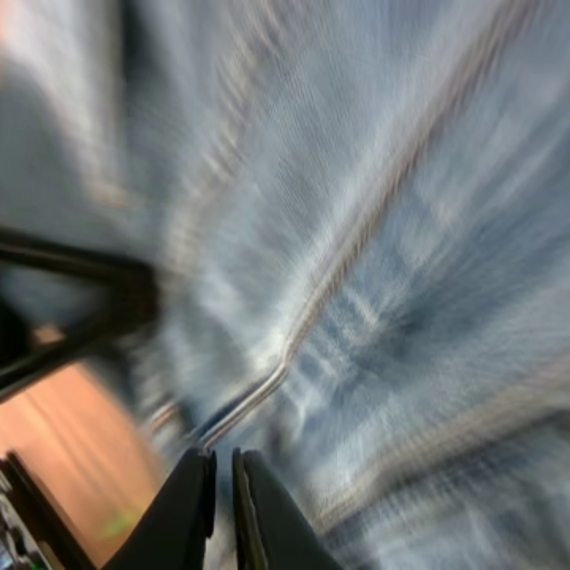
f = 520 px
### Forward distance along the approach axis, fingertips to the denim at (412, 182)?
55 millimetres

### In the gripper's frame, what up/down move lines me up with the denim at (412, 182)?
up by 41 millimetres

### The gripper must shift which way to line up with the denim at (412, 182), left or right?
right

